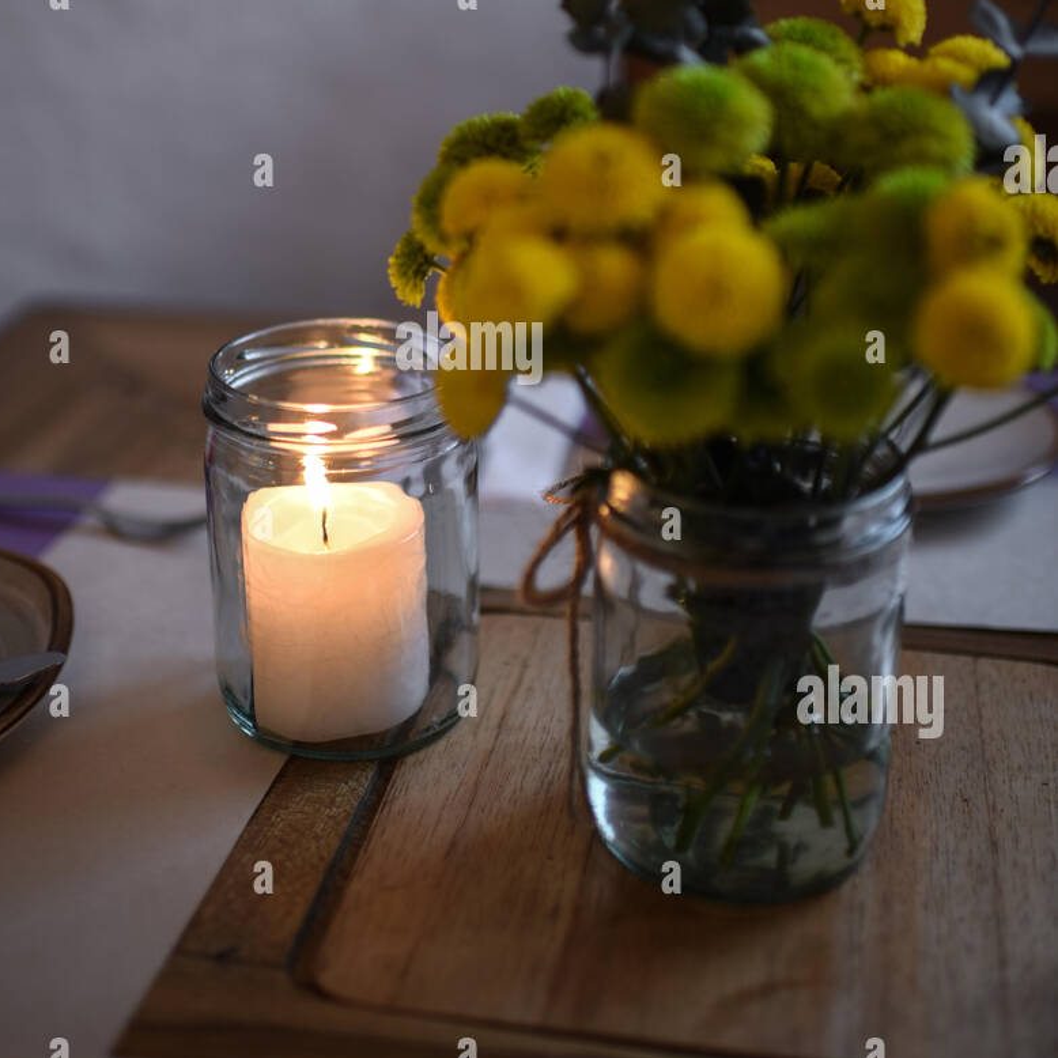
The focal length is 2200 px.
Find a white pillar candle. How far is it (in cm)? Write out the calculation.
Position in the image: (335, 607)
Endpoints: (320, 460), (339, 740)
Size in the image = sqrt((339 - 320)**2 + (740 - 460)**2) = 281 px
Physical size ~ 9.0 cm
Distance from the camera = focal length * physical size / size in the image = 2200 * 9.0 / 281 = 70.5 cm
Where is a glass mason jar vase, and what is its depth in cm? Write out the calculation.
Position in the image: (745, 684)
Endpoints: (718, 896), (763, 507)
Size in the image = sqrt((763 - 718)**2 + (896 - 507)**2) = 392 px
Physical size ~ 11.2 cm
Distance from the camera = focal length * physical size / size in the image = 2200 * 11.2 / 392 = 62.9 cm
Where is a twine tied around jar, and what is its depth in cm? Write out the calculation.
Position in the image: (569, 590)
Endpoints: (569, 480), (569, 813)
Size in the image = 813 - 480 = 333 px
Physical size ~ 10.0 cm
Distance from the camera = focal length * physical size / size in the image = 2200 * 10.0 / 333 = 66.1 cm
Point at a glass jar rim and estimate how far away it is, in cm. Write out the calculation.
Position in the image: (762, 520)
Endpoints: (600, 520), (909, 513)
Size in the image = sqrt((909 - 600)**2 + (520 - 513)**2) = 309 px
Physical size ~ 8.5 cm
Distance from the camera = focal length * physical size / size in the image = 2200 * 8.5 / 309 = 60.5 cm
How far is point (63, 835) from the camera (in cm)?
68.9
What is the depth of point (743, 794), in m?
0.627
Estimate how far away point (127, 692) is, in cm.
77.0
